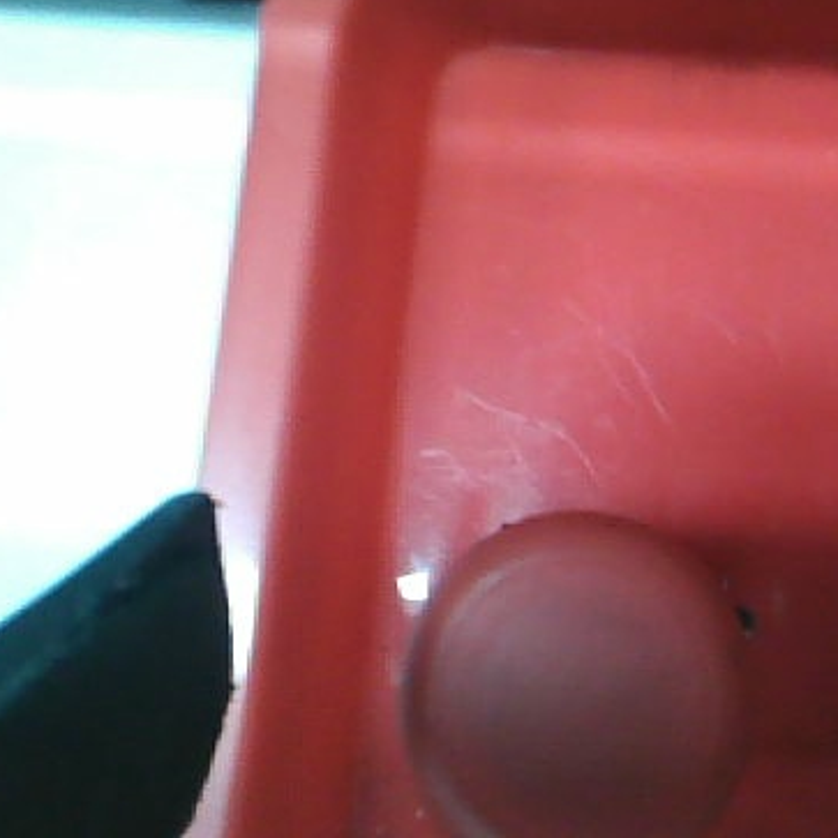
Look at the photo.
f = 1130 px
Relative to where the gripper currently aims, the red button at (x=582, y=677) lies 0.4 cm left and 1.3 cm down.
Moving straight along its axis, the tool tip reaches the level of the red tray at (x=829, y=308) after 9.3 cm.
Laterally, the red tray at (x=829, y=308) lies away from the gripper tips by 4.0 cm right.
